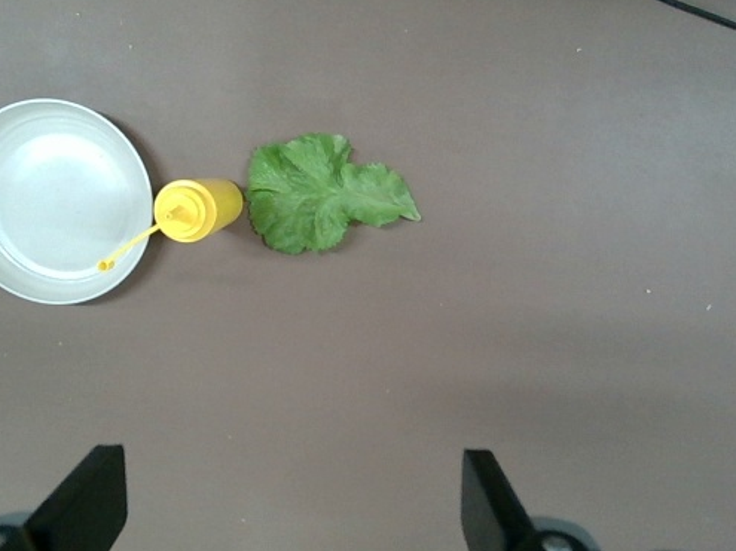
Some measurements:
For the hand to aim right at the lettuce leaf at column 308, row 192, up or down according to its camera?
up

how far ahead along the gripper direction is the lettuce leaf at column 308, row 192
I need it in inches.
about 16.1 inches

